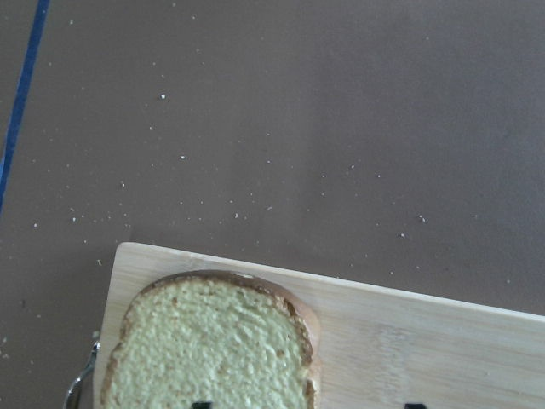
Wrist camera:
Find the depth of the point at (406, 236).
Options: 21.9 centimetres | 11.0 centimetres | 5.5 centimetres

21.9 centimetres

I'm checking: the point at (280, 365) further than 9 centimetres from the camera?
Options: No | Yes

Yes

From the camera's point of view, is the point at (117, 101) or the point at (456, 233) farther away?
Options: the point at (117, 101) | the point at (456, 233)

the point at (117, 101)

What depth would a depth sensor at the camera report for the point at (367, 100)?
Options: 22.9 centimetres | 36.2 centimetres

22.9 centimetres

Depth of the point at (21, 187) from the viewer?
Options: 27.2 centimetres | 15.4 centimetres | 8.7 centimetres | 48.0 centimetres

27.2 centimetres

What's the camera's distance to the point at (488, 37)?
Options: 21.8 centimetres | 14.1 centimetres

21.8 centimetres

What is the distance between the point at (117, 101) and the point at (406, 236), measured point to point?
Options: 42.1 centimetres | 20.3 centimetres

20.3 centimetres

